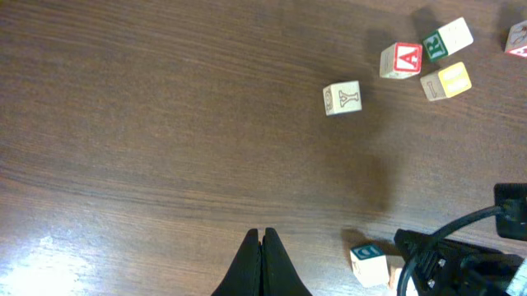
The width across the block at pixel <341, 93> works out to 3.6 cm.
